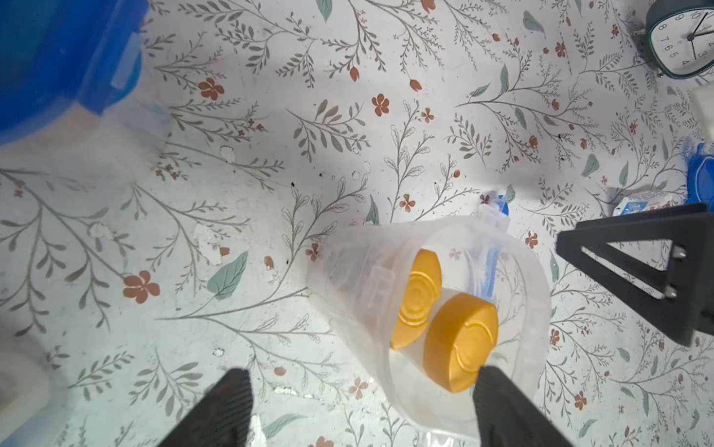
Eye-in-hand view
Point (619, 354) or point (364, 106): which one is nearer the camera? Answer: point (364, 106)
